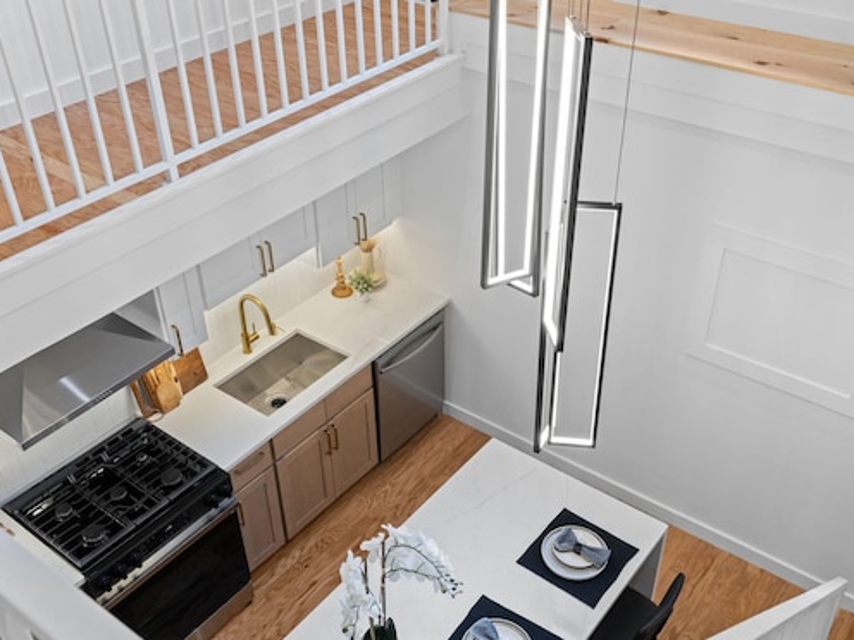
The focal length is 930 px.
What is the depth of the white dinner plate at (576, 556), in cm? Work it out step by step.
Edges: (540, 552), (611, 552)
Real size ≈ 31.7 cm
Size in pixels = 611 - 540 = 71 px
Distance = focal length × real size / size in pixels = 930 × 31.7 / 71 = 415.2 cm
